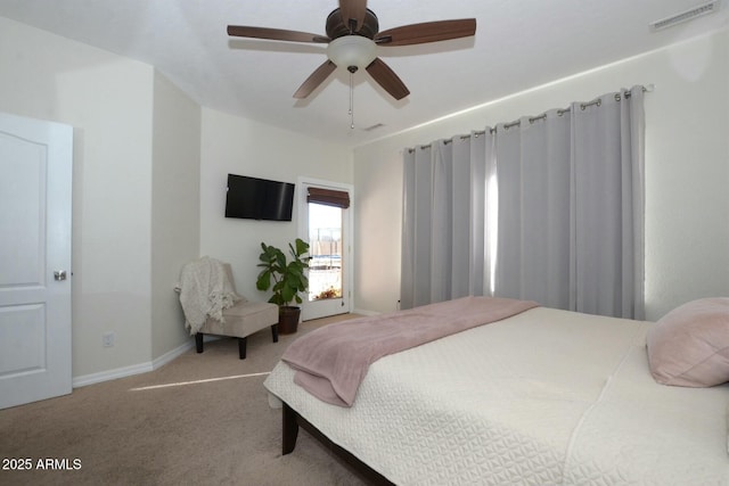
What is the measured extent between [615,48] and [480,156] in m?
1.37

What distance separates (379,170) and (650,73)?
303 centimetres

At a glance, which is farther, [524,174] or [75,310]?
[524,174]

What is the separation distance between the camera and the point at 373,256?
4840mm

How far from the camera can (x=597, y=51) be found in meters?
2.61

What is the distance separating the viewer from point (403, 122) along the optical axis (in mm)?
4102

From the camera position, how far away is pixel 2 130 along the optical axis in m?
2.17

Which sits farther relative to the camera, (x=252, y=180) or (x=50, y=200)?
(x=252, y=180)

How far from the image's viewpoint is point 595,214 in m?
2.81

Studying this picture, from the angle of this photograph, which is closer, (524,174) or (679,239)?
(679,239)

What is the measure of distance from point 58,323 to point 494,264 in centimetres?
380

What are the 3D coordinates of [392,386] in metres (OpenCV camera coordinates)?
(0.10, 0.52, 1.17)

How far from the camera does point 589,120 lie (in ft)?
9.39

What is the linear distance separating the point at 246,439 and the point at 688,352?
207 centimetres

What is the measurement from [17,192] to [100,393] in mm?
1544

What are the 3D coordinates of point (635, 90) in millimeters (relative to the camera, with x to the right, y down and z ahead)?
(2212, -1248, 2627)

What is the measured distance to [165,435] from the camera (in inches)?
73.9

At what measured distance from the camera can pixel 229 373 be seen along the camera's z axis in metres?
2.77

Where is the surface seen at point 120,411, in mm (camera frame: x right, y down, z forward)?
(-1625, 1121, 2137)

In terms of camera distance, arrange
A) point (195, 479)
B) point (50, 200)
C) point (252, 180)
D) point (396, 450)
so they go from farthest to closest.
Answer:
point (252, 180), point (50, 200), point (195, 479), point (396, 450)

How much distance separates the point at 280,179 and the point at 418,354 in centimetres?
354

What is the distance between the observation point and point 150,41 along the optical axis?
8.15ft

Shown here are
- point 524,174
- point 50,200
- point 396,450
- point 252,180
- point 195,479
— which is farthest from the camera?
point 252,180
